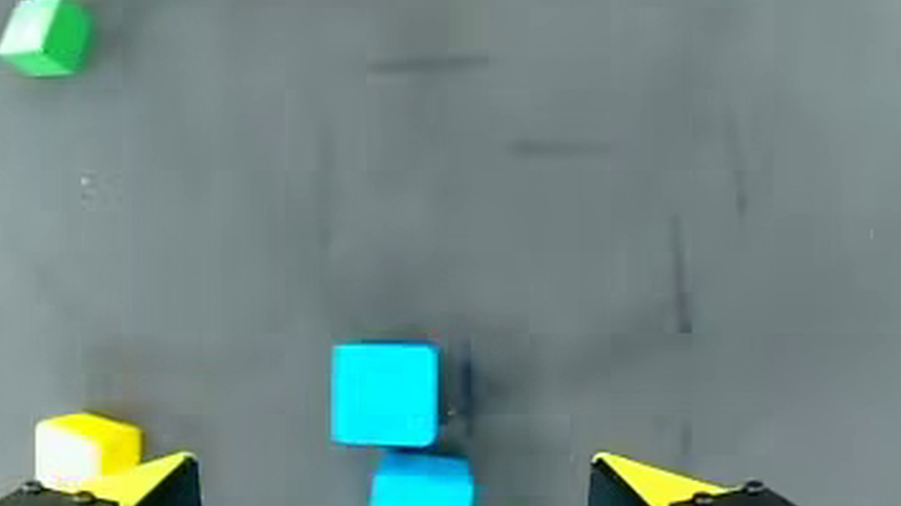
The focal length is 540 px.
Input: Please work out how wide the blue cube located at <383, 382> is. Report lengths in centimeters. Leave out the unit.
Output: 3.1
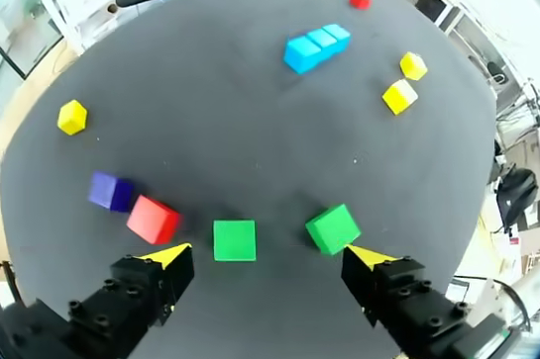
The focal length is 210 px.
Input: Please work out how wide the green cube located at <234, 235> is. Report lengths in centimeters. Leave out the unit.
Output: 2.9
